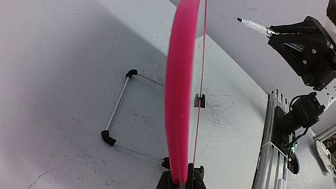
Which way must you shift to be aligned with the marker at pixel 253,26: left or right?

right

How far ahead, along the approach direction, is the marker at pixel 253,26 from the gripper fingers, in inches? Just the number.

6.6

